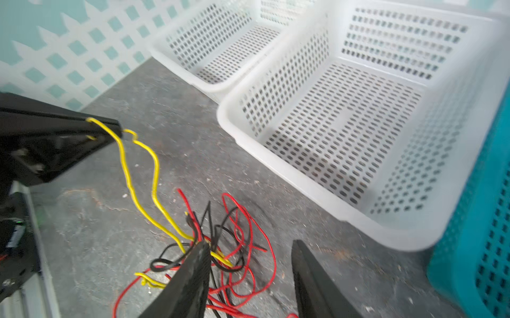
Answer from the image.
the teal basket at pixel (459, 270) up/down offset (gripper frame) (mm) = down: 45
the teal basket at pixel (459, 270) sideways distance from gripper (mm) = right: 155
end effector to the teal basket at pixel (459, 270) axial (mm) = 22
